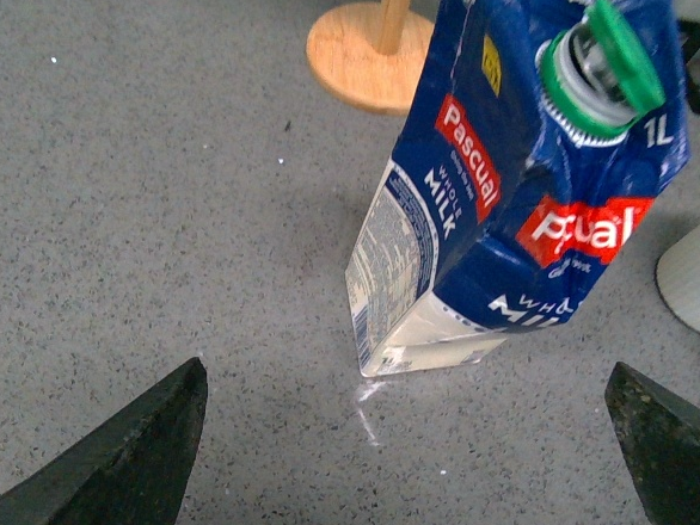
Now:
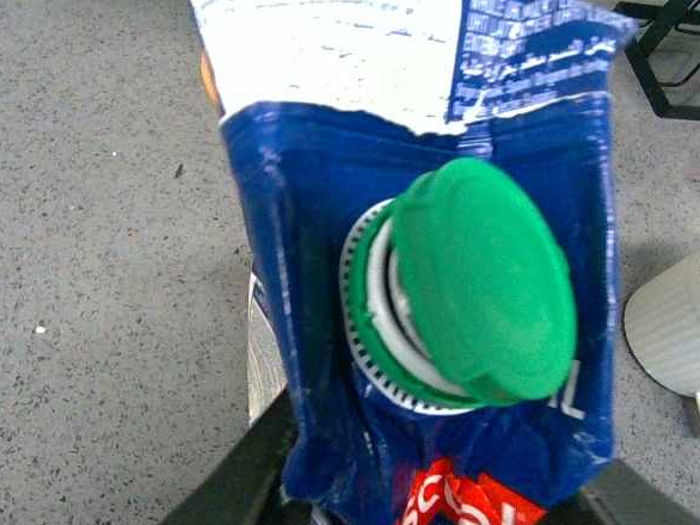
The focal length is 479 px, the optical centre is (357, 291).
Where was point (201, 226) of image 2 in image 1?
[305, 168]
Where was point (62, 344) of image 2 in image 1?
[199, 243]
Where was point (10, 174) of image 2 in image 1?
[159, 119]
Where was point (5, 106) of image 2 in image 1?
[155, 69]
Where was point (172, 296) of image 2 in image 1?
[283, 217]
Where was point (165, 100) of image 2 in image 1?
[276, 73]
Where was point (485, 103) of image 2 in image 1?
out of view
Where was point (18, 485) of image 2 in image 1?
[168, 338]
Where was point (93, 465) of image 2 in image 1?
[223, 332]
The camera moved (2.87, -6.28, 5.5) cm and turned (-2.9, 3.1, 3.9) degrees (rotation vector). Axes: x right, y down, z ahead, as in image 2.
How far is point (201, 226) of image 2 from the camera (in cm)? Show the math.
In image 1: (305, 168)
Lens distortion: small
With the camera's turn undone = (305, 168) rotated by (2.9, -3.1, -3.9) degrees = (268, 146)
Shift in y = 146 - 226 = -80 px
Pixels from centre = 146 - 291 = -145 px
Depth = (focal length × move down - pixels from centre × move ahead) / shift = (479 × (-6.28) - (-145) × 5.5) / (-80) = (-3008.12 - (-797.5)) / (-80) = -2210.62 / (-80) = 27.6 cm
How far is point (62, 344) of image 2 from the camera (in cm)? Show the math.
In image 1: (199, 243)
Lens distortion: small
With the camera's turn undone = (199, 243) rotated by (2.9, -3.1, -3.9) degrees = (165, 229)
Shift in y = 229 - 344 = -115 px
Pixels from centre = 229 - 291 = -62 px
Depth = (focal length × move down - pixels from centre × move ahead) / shift = (479 × (-6.28) - (-62) × 5.5) / (-115) = (-3008.12 - (-341)) / (-115) = -2667.12 / (-115) = 23.2 cm
